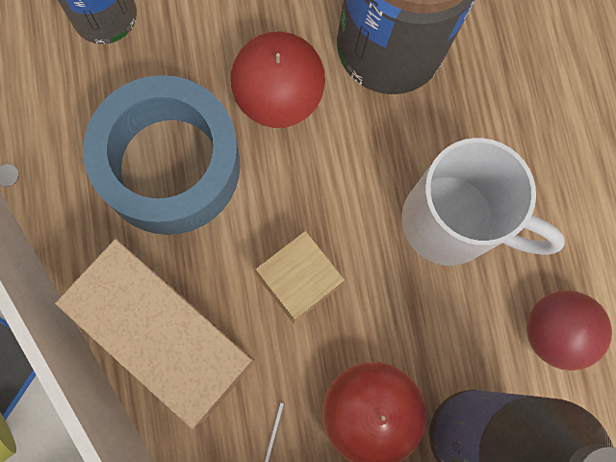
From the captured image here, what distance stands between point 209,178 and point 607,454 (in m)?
0.305

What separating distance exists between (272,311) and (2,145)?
0.817ft

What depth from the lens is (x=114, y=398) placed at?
49.2 centimetres

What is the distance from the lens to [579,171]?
0.556m

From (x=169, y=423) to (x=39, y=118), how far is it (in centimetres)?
25.8

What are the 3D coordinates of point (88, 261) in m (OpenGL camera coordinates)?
(-0.167, -0.023, -0.525)

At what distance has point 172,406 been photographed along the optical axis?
42.5 cm

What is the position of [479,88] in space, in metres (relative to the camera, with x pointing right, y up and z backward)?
(0.139, 0.116, -0.566)

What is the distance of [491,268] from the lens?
1.763 ft

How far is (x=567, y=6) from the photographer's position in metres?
0.584

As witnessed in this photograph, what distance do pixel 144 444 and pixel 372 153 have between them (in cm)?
27.9

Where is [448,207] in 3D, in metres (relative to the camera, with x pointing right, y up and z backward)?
(0.108, 0.018, -0.541)

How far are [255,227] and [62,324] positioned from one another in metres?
0.158

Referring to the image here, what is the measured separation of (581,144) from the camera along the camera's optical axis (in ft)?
1.838

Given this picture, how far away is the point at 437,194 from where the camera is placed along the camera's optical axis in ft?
1.780

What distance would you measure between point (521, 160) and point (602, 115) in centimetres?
15.0

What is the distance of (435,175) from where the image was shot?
532 mm

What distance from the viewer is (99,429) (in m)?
0.415
